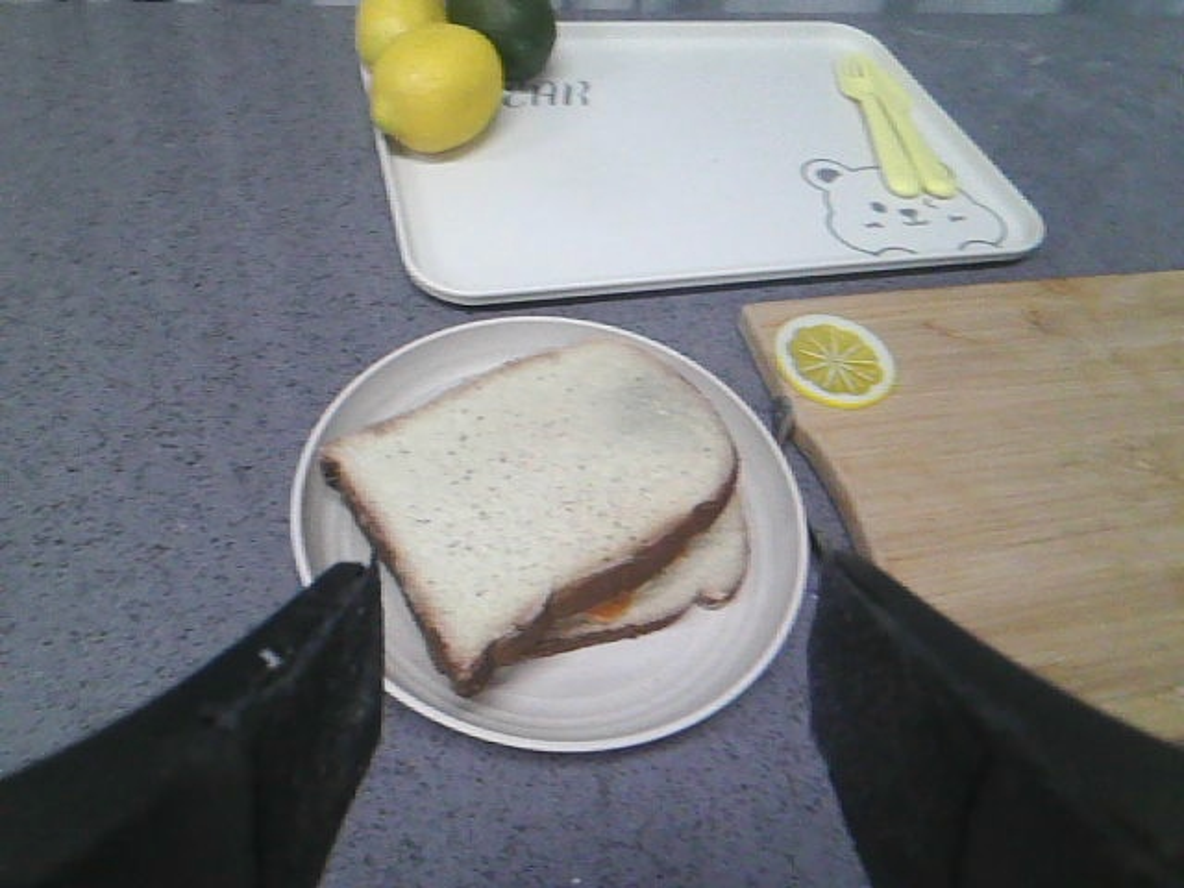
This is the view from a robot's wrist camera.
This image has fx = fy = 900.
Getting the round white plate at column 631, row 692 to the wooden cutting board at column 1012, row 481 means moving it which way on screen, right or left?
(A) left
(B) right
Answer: (B)
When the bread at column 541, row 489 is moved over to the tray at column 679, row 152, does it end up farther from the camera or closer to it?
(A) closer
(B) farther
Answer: (B)
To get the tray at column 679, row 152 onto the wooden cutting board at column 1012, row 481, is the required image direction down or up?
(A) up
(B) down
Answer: (B)
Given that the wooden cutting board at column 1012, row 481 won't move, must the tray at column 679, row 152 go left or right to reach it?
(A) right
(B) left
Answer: (A)
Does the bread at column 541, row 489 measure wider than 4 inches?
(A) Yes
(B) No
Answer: (A)
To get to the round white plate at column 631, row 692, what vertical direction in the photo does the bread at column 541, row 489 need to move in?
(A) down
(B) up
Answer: (A)
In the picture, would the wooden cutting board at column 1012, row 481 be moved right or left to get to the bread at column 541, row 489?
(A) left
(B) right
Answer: (A)
